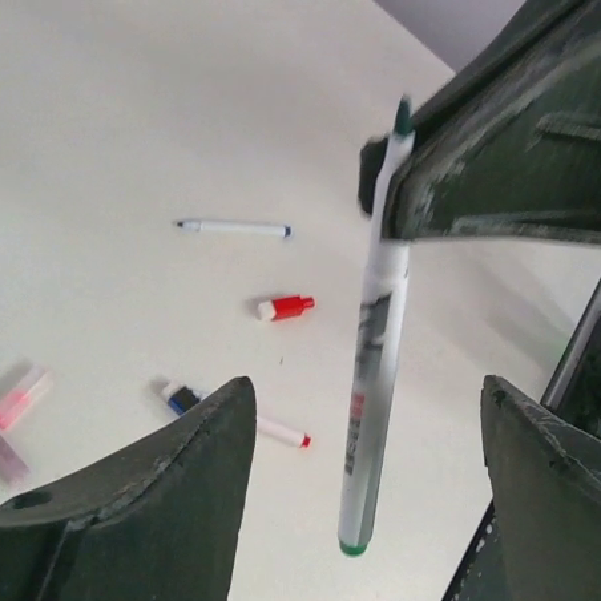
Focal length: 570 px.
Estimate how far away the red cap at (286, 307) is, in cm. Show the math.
Real span ≈ 4.3 cm
Edge pixels: (258, 313), (314, 302)
Span in the image = √((314 - 258)² + (313 - 302)²) = 57 px
Distance = focal length × real span / span in the image = 570 × 4.3 / 57 = 43.0 cm
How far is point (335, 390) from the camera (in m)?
0.42
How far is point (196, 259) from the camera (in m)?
0.42
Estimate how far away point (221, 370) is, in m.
0.39
